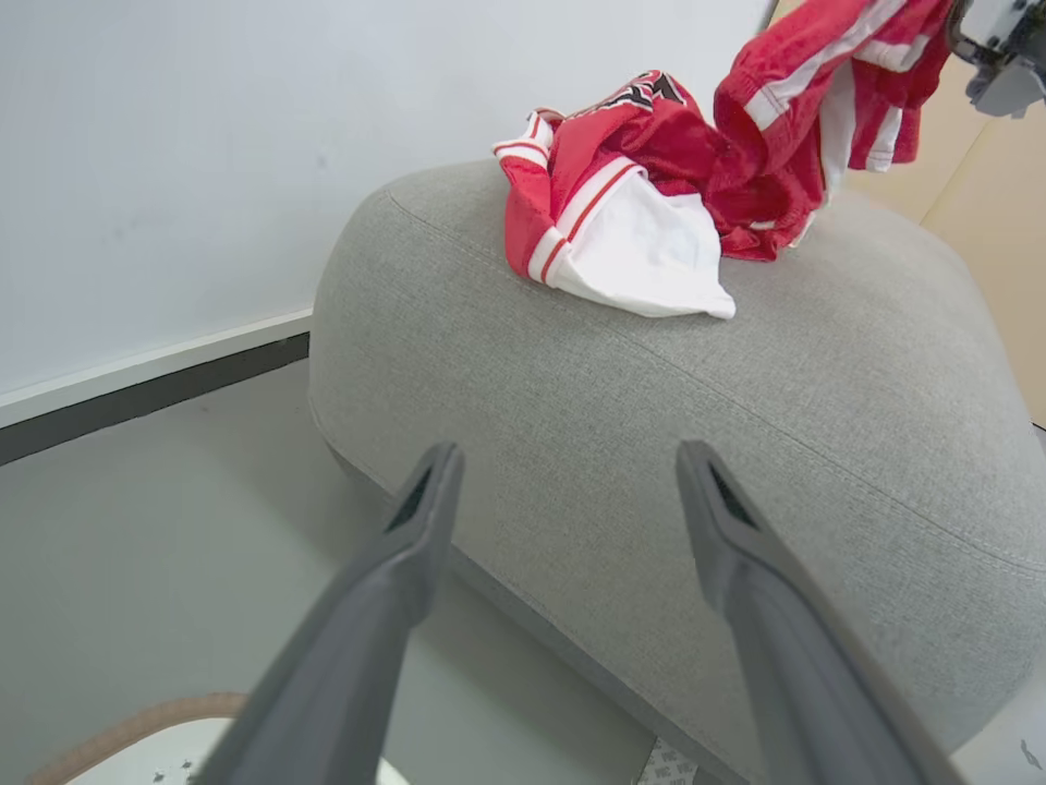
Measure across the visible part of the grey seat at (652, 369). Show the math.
Real size ≈ 50.4 cm
Edges: (414, 175), (1027, 674)
Apparent size = √((1027 - 414)² + (674 - 175)²) = 790 px
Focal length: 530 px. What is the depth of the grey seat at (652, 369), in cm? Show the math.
Depth = focal length · real size / apparent size = 530 · 50.4 / 790 = 33.8 cm
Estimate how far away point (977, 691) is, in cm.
28.1
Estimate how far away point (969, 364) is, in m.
0.38
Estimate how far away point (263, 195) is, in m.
0.55
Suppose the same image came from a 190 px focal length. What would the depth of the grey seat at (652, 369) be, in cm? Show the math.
Depth = focal length · real size / apparent size = 190 · 50.4 / 790 = 12.1 cm
